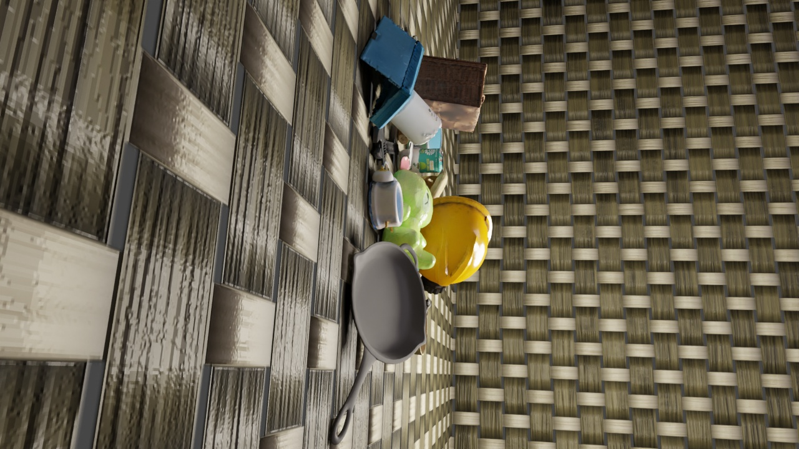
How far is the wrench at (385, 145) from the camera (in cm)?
112.8
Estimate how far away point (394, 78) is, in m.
1.00
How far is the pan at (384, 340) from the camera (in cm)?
87.2
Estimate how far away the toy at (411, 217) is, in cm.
113.0
